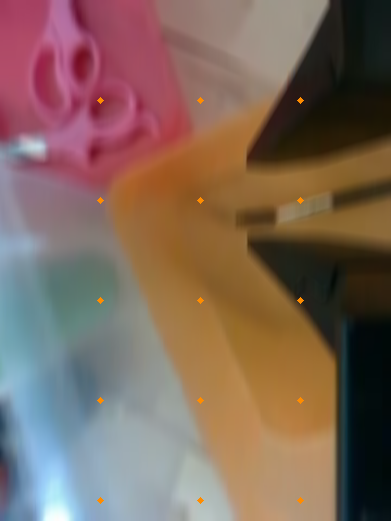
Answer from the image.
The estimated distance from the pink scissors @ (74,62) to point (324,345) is 23 cm.
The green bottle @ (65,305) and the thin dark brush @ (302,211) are 17 cm apart.
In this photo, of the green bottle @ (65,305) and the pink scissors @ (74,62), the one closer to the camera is the pink scissors.
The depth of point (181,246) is 22 cm.
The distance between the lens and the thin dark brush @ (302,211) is 20 cm.
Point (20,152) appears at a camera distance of 23 cm.
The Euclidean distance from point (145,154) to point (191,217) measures 5 cm.
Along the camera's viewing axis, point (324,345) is 21 cm out.
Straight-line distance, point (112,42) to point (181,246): 14 cm.
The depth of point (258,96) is 20 cm.
